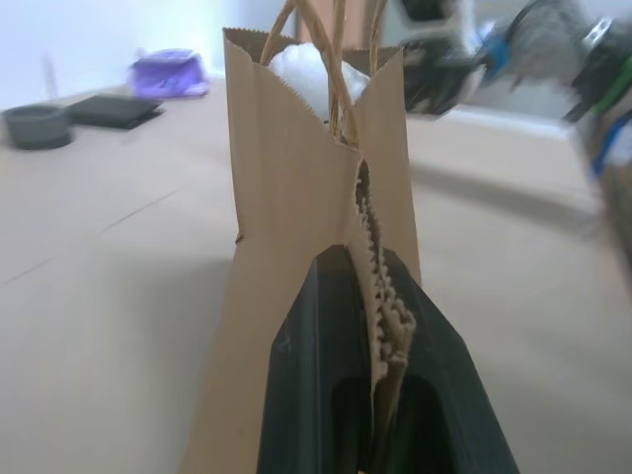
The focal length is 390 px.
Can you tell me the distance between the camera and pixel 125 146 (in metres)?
0.455

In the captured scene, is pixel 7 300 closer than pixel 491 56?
Yes

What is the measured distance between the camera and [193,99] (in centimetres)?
65.1

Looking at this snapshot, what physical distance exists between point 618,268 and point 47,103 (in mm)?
744

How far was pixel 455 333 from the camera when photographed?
0.069 m

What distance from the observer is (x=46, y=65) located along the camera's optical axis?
57.5 centimetres

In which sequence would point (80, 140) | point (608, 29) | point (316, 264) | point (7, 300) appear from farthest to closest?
point (80, 140), point (608, 29), point (7, 300), point (316, 264)

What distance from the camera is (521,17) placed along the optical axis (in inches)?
12.93

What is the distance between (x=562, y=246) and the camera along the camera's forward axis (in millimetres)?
328

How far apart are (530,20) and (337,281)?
0.365 m

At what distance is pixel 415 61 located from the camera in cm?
30.8

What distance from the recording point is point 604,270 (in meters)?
0.302

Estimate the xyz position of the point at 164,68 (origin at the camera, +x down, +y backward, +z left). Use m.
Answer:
(-0.282, -0.638, 0.251)

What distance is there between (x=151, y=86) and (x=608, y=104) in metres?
0.611

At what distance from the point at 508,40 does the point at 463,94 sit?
3.14 inches

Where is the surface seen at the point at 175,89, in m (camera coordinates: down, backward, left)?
(-0.247, -0.638, 0.232)

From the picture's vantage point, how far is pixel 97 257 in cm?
27.1

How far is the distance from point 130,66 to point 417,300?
69.7 cm

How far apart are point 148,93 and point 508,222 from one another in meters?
0.562

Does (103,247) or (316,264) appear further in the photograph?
(103,247)

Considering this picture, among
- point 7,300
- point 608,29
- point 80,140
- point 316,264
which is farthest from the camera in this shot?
point 80,140

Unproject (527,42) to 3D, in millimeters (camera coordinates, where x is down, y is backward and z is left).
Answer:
(-170, -331, -183)

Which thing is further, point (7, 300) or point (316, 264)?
point (7, 300)
